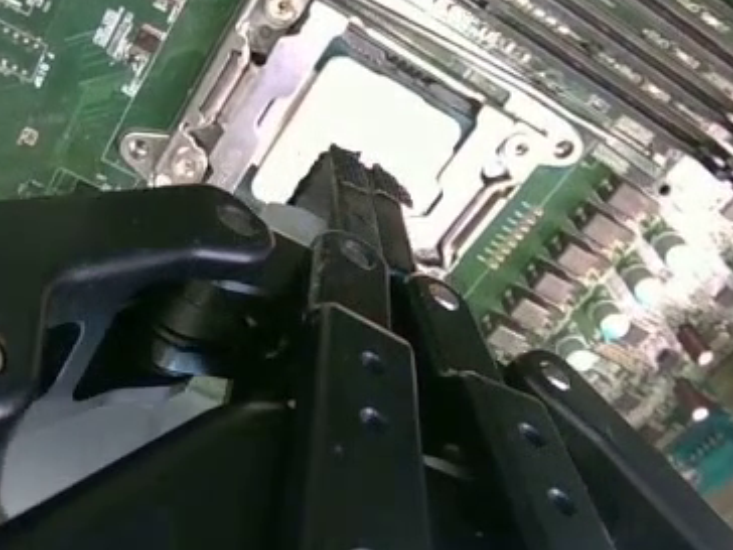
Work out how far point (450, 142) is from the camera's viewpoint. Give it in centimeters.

Close to 19.9 cm.

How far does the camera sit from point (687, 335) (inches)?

It's 9.6 in away.

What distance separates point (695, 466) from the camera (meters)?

Point (695, 466) sits about 0.271 m away.

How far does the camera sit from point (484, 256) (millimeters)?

It's 227 mm away.

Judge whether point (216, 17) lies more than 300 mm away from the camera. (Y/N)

N.

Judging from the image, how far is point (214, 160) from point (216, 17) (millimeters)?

35 mm

